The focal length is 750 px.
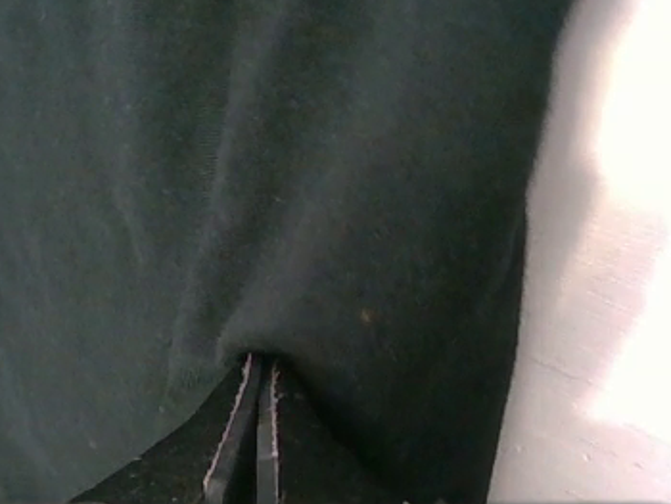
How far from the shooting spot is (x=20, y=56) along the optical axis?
0.597 ft

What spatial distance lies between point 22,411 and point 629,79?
18.9 cm

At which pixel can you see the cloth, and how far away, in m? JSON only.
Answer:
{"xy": [200, 104], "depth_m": 0.142}

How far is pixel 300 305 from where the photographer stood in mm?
128

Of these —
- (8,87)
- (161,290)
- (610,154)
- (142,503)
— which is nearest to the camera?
(142,503)

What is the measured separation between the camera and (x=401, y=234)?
0.381 ft

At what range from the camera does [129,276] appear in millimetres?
166

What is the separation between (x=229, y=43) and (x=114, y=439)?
0.343ft

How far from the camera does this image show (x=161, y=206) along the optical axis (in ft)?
0.501

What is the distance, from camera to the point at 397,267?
0.117m

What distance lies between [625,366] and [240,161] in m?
0.072

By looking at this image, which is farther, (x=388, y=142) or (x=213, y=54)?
(x=213, y=54)

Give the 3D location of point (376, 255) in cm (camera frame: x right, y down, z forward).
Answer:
(0.6, 0.1, 11.9)

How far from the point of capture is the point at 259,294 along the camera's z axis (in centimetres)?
13.6

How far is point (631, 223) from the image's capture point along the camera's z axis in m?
0.096

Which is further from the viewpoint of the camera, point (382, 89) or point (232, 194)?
point (232, 194)

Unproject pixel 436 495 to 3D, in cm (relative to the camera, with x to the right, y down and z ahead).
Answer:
(1.7, 4.1, 12.4)

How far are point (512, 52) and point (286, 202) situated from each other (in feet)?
0.154
